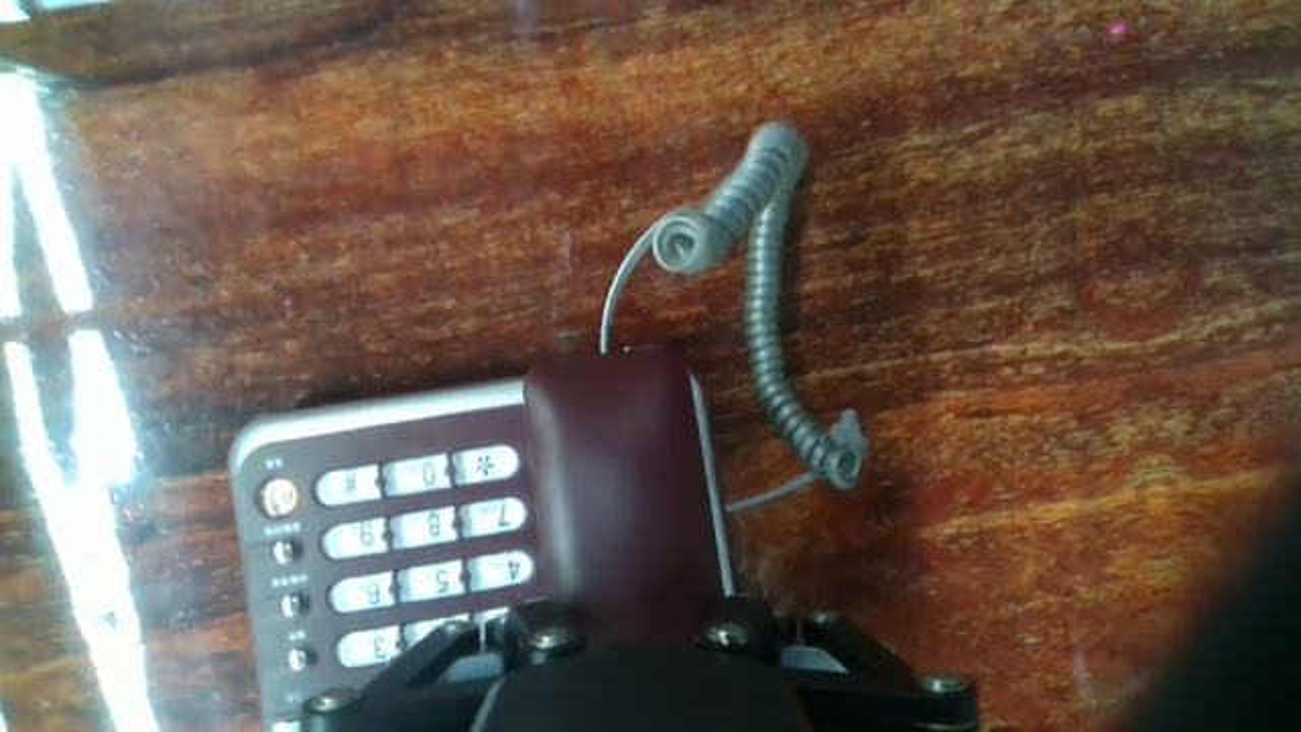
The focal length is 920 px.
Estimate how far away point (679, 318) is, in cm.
34.3
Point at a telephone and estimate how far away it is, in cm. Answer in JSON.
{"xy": [450, 505], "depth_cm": 31.3}
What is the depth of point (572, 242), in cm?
33.8
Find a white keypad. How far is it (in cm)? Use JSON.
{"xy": [346, 486], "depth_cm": 31.4}
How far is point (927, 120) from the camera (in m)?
0.34
